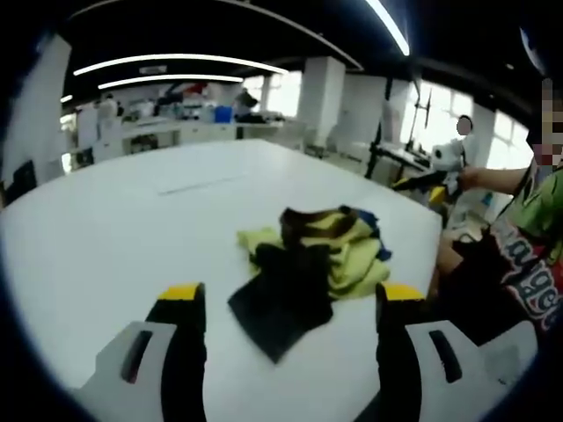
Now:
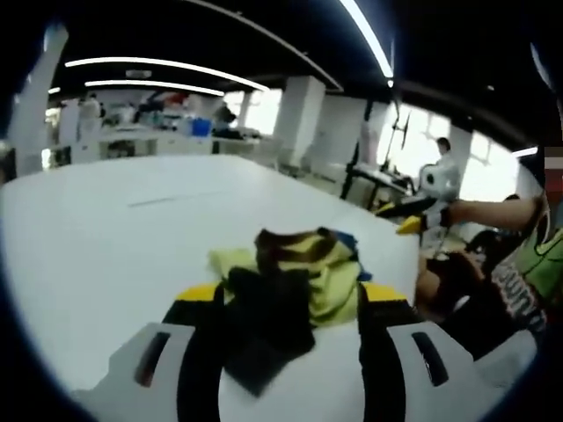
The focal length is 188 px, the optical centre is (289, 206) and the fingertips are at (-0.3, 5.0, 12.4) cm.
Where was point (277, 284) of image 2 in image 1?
[299, 259]
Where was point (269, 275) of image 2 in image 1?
[293, 250]
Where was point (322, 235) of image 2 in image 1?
[344, 212]
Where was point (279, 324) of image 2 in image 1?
[299, 296]
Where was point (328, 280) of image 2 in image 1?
[348, 256]
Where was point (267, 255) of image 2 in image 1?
[291, 232]
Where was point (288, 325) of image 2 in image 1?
[307, 297]
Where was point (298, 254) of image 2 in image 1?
[320, 231]
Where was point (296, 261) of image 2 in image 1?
[318, 237]
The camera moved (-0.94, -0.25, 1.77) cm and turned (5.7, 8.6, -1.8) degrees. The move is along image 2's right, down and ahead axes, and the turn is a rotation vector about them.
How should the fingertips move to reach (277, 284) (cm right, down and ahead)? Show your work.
Same point in image 1: (299, 259)
Lens distortion: small
With the camera's turn undone = (299, 259) rotated by (-5.7, -8.6, 1.8) degrees = (269, 280)
Disparity in x = 269 - 277 = -8 px, too small to triangulate
Estimated depth ~ 18.8 cm
Right of the camera ~ -1.3 cm
Down from the camera ~ 8.4 cm
Offset = (right, down, depth) - fingertips = (-1.3, 8.4, 18.8) - (-0.3, 5.0, 12.4) = (-1.0, 3.4, 6.4) cm
If I closed now, would that point be between the fingertips? no
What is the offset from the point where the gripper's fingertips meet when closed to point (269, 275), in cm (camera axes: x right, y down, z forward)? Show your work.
Same point in image 1: (293, 250)
Lens distortion: small
With the camera's turn undone = (293, 250) rotated by (-5.7, -8.6, 1.8) degrees = (263, 270)
Disparity in x = 263 - 269 = -6 px, too small to triangulate
Estimated depth ~ 19.8 cm
Right of the camera ~ -2.2 cm
Down from the camera ~ 7.7 cm
Offset = (right, down, depth) - fingertips = (-2.2, 7.7, 19.8) - (-0.3, 5.0, 12.4) = (-1.9, 2.7, 7.4) cm
If I closed now, would that point be between the fingertips? no
